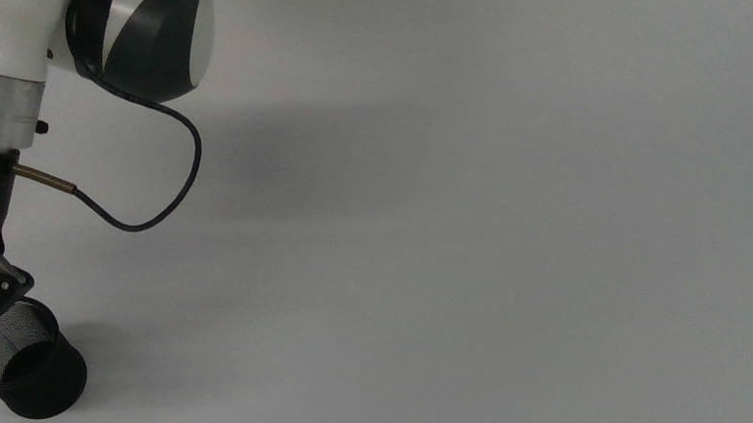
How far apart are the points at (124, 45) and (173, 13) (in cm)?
4.2
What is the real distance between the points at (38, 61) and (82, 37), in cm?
5.6
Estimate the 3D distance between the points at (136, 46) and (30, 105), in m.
0.087
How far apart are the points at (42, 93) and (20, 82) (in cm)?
2.7
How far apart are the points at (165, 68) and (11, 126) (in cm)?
11.9
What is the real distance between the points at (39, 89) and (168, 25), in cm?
10.0
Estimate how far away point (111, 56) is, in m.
0.631
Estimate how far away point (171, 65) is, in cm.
63.7
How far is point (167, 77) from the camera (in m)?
0.642
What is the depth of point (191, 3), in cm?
63.2
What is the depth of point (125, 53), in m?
0.627
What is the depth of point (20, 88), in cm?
56.7
